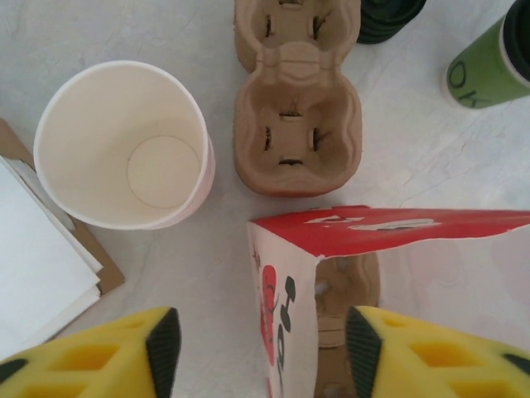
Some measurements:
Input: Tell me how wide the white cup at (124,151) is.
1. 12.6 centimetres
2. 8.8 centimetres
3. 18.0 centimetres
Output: 2
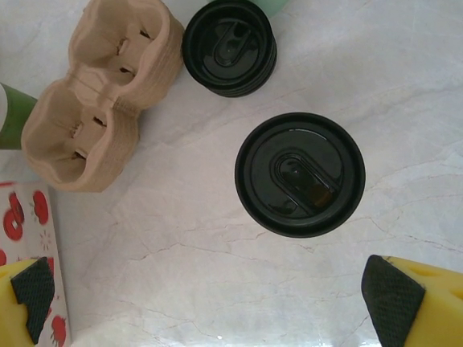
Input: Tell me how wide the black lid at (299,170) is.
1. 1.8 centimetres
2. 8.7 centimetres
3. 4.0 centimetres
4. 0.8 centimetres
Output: 2
